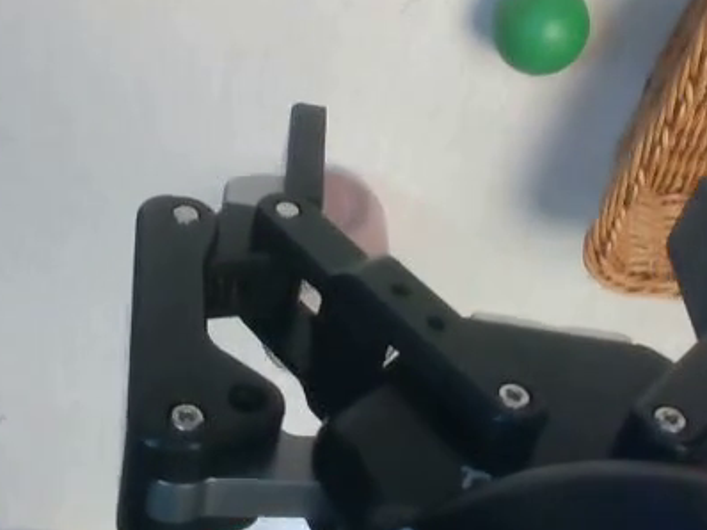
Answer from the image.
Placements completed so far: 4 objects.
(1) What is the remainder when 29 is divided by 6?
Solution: The remainder when 29 is divided by 6 is 5.
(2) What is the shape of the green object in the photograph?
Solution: Round, like a sphere
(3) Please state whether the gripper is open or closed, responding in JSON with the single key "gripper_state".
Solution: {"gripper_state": "closed"}
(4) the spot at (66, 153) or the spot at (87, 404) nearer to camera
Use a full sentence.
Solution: Out of the spot at (66, 153) and the spot at (87, 404), closest to the camera is the spot at (66, 153).
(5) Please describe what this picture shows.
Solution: The picture shows a black robotic gripper above a white surface, with a translucent pinkish object partly hidden behind it, a green ball near the top and a woven wicker basket on the right.
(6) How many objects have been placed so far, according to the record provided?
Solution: According to the record, 4 objects have been placed so far.
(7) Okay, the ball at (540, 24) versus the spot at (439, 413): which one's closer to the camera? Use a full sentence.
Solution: Of the ball at (540, 24) and the spot at (439, 413), the camera is closer to the spot at (439, 413).
